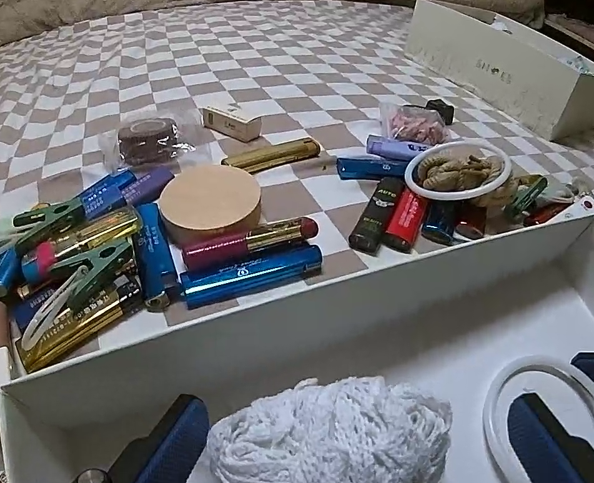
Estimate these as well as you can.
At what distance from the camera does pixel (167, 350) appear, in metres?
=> 0.112 metres
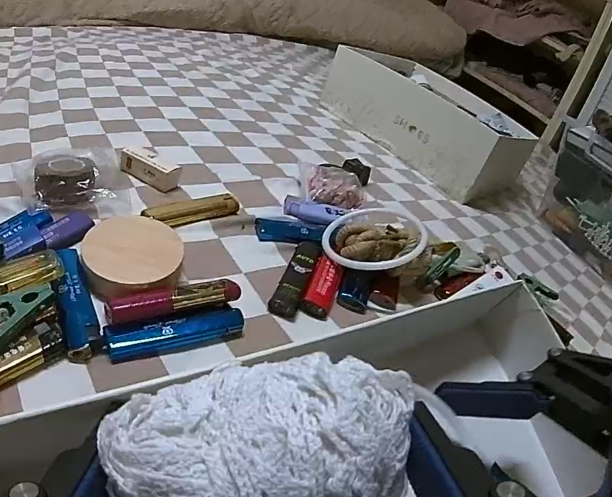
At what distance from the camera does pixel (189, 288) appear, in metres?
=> 0.235 metres
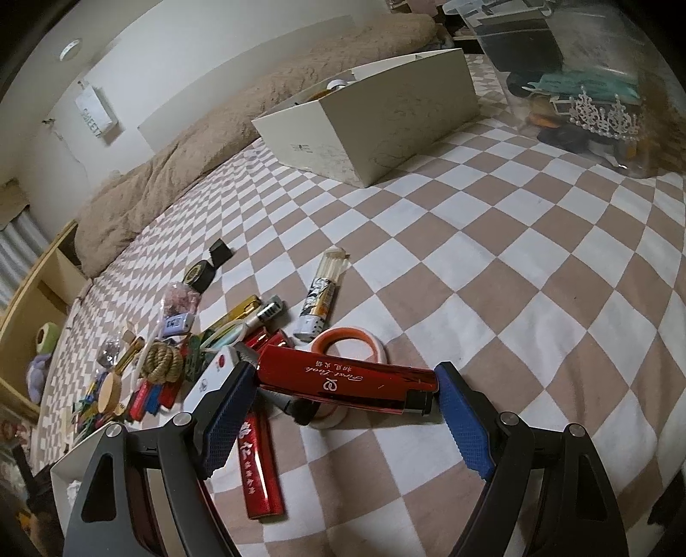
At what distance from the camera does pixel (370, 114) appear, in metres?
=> 0.235 metres
